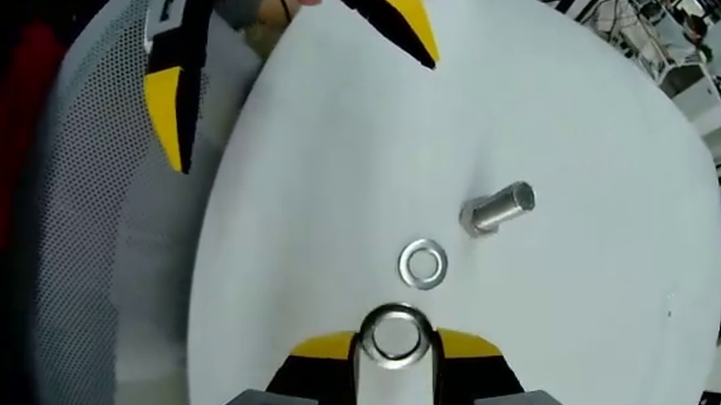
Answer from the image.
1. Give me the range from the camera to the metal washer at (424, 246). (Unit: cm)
Approximately 19.0 cm
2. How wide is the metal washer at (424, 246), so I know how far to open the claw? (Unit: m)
Approximately 0.035 m
